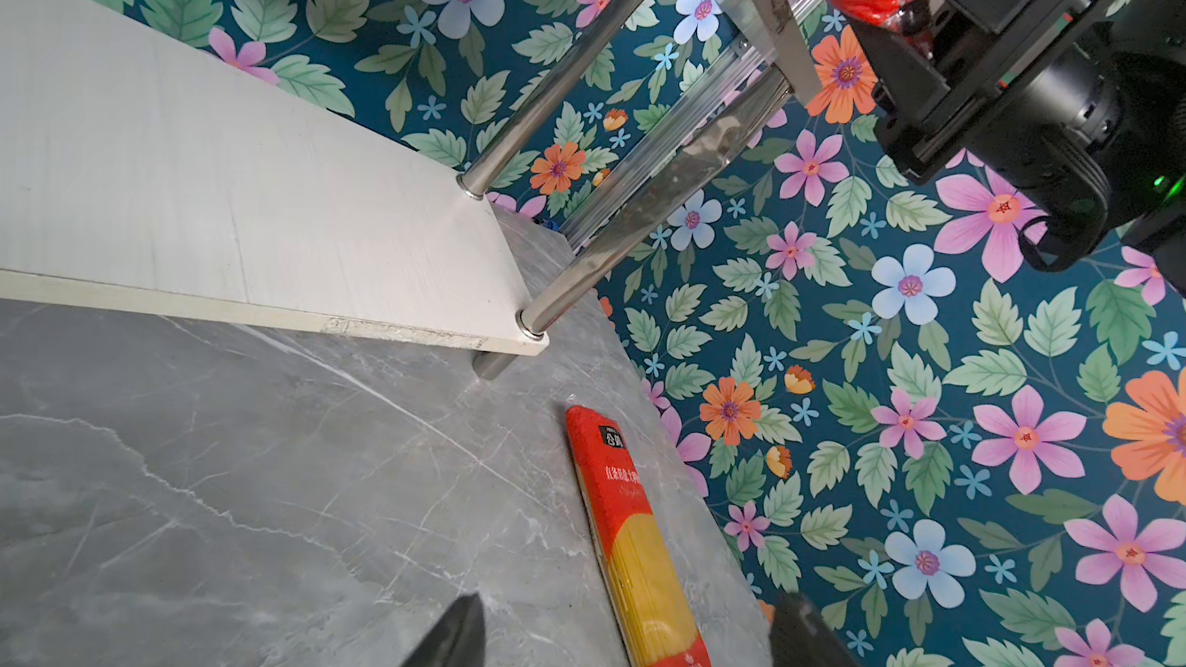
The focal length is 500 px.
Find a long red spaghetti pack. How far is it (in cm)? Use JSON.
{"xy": [670, 662], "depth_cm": 38.6}
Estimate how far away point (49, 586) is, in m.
0.20
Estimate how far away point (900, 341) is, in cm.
60.3
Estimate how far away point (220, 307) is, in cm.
24.9
